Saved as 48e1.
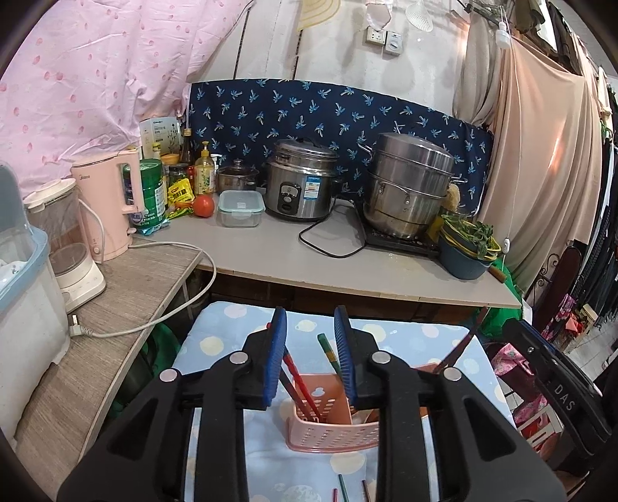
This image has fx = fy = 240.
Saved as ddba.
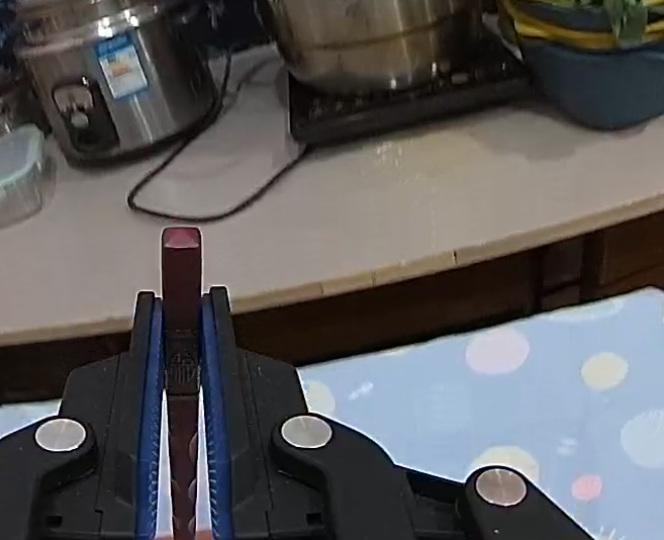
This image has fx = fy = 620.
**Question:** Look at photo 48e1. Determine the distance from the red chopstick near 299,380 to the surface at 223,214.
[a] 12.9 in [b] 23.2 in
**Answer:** b

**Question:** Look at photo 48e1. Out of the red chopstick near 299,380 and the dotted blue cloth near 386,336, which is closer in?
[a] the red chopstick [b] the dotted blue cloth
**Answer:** a

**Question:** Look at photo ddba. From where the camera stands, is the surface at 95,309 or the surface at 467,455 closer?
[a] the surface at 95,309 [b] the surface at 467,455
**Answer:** b

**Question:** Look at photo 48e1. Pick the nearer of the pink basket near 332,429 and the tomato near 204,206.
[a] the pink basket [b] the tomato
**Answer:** a

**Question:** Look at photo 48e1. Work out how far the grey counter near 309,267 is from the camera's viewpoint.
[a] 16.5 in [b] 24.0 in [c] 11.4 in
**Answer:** b

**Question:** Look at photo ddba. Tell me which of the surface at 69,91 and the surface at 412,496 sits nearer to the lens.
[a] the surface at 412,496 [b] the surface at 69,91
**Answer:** a

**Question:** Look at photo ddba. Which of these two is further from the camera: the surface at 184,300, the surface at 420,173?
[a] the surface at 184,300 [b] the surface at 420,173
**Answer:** b

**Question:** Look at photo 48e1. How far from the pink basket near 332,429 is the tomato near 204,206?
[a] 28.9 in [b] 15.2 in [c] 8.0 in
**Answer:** a

